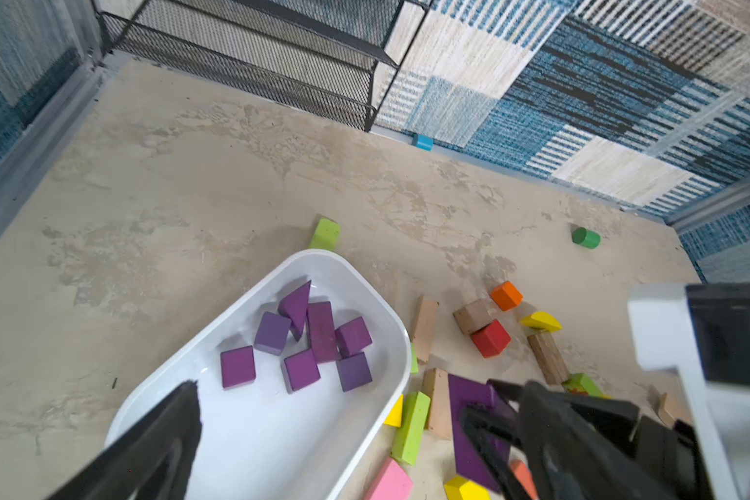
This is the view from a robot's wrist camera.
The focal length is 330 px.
**How do I reposition the tool tip sideways and up or down so it's aimed at the white storage bin @ <264, 432>? [centimetres] A rough figure will do. Tell me briefly.**
Adjust 9 centimeters to the left and 22 centimeters down.

**Would the hand remain short of the white storage bin @ <264, 432> following a 10 centimeters forward move along its axis?**
Yes

